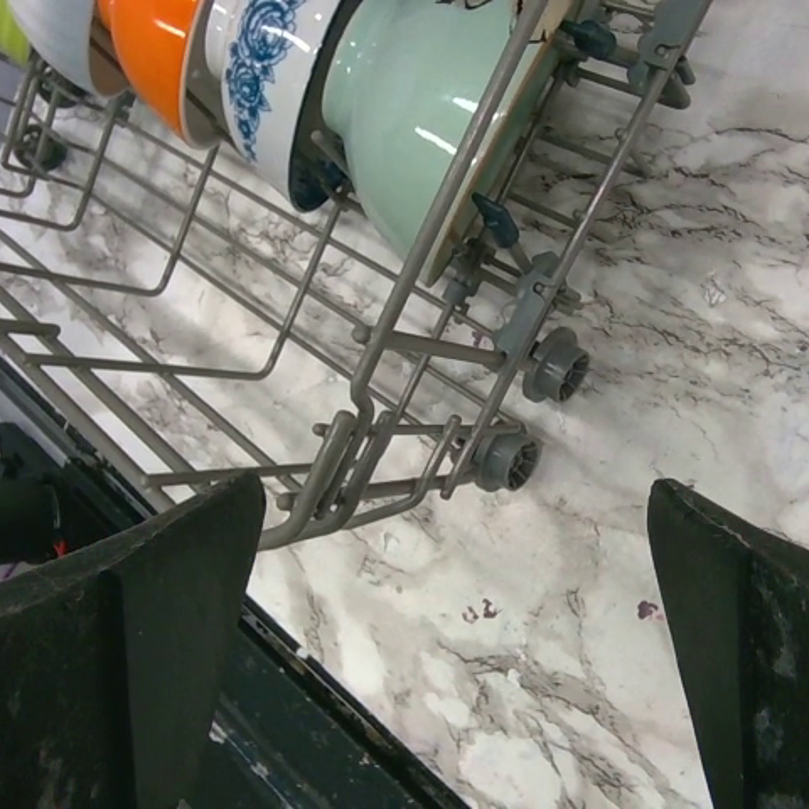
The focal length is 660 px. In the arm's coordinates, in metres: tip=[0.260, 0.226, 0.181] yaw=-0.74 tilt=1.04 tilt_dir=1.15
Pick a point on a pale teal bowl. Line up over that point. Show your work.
Pale teal bowl: at (413, 59)
Going straight down, the gripper lands at: (645, 481)
Gap right in the image ≈ -0.029 m
Gap up in the image ≈ 0.130 m
Image right, in the arm's axes = (cos(yaw), sin(yaw)) = (cos(-0.74), sin(-0.74)) = (0.738, -0.674)
Image up, in the arm's axes = (-sin(yaw), cos(yaw)) = (0.674, 0.738)
Move = gap right * image right + gap up * image up = -0.029 * (0.738, -0.674) + 0.130 * (0.674, 0.738) = (0.066, 0.115) m
Goal = tip + move = (0.260, 0.226) + (0.066, 0.115) = (0.326, 0.341) m
Distance to move = sqrt(0.066^2 + 0.115^2) = 0.133 m
Lined up already (within 0.02 m)? 0.133 >= 0.02, so no
